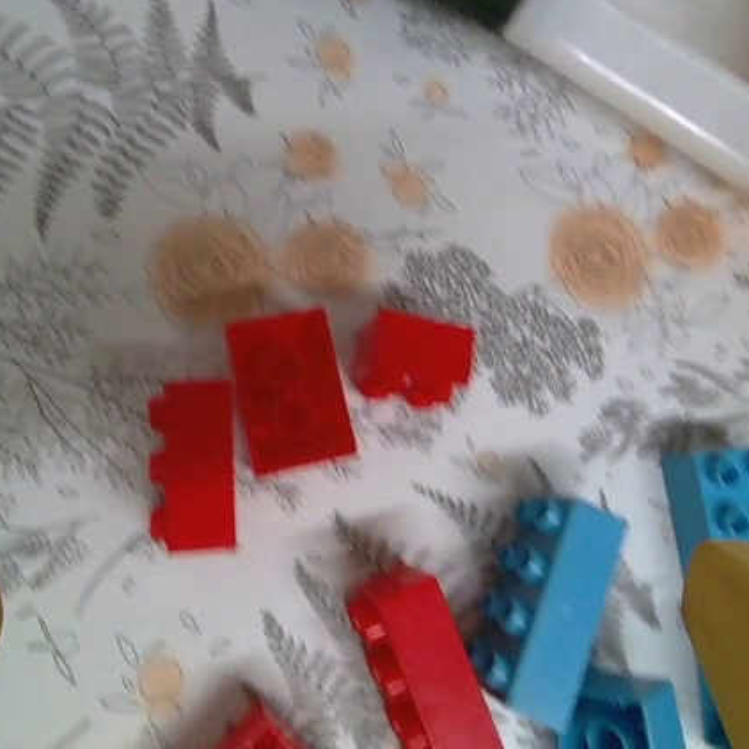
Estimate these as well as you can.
What size is the small blue plastic brick at pixel (x=531, y=646) along its longest edge?
[1] 6.1 cm
[2] 2.8 cm
1
From the camera, how far is the small blue plastic brick at pixel (x=531, y=646)?
[1] 11.6 cm
[2] 33.4 cm
[3] 19.7 cm
3
Edge to edge, how wide is the small blue plastic brick at pixel (x=531, y=646)?
[1] 3.3 cm
[2] 7.0 cm
1
